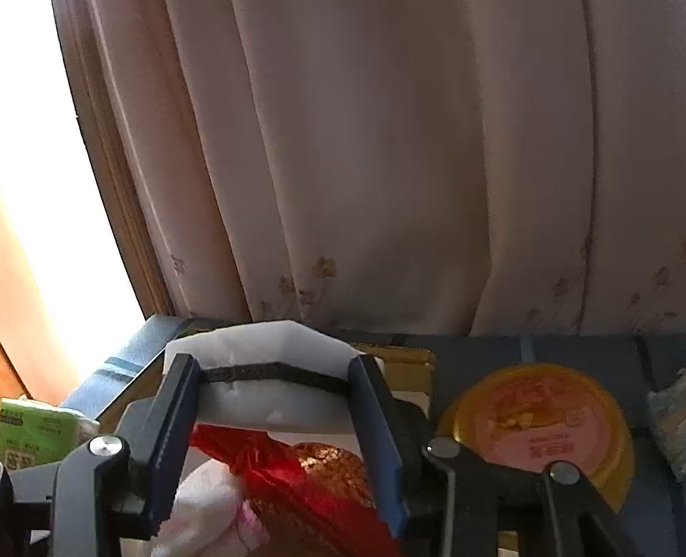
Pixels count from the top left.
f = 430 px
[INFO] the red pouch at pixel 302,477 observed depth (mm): 157
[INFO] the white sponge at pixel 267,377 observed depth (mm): 109
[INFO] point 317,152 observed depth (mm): 274
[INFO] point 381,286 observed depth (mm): 343
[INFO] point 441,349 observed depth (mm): 328
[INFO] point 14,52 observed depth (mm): 603
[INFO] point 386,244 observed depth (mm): 319
